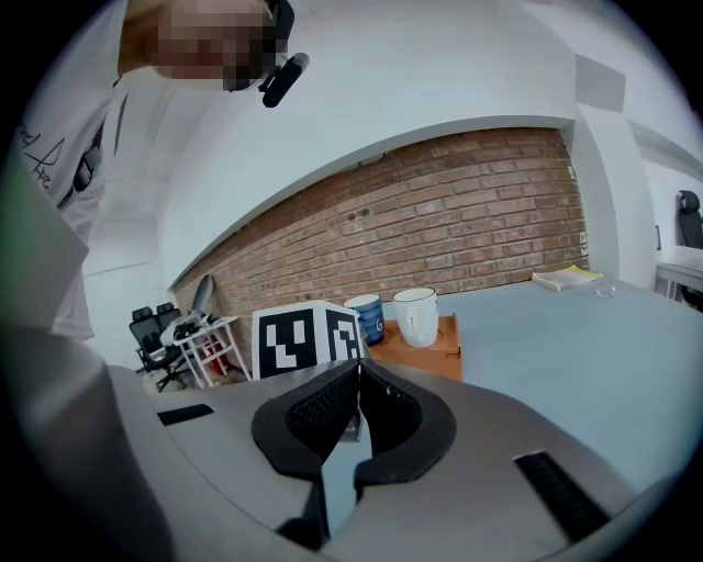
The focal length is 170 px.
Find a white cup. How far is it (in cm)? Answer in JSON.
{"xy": [415, 305], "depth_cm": 25.1}
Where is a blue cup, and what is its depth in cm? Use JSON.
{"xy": [367, 305], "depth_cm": 30.4}
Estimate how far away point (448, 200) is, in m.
0.59
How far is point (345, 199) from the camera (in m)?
0.75
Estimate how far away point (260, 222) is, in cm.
98.1
